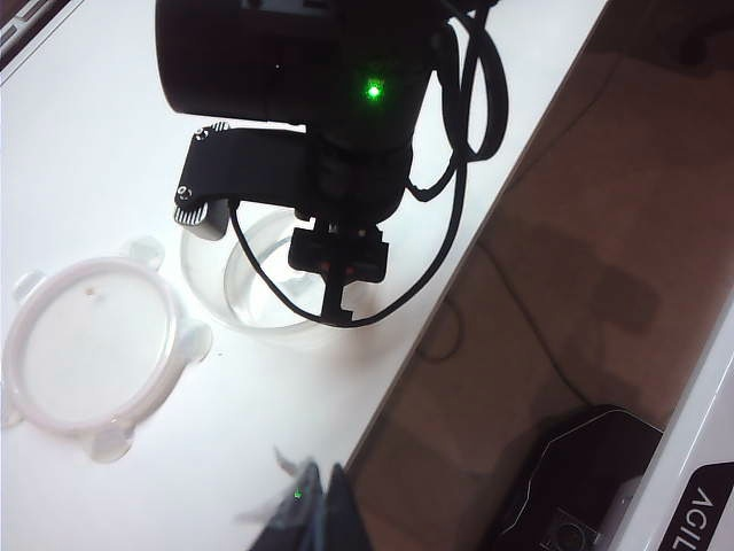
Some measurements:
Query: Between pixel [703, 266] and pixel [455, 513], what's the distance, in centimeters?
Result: Approximately 78 cm.
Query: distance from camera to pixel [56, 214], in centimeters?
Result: Roughly 52 cm from the viewpoint.
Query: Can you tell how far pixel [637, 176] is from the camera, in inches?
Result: Close to 51 in.
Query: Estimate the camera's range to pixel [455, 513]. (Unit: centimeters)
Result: The depth is 106 cm.
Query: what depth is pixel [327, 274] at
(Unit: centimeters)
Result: About 30 cm.
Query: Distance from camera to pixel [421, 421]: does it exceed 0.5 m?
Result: yep
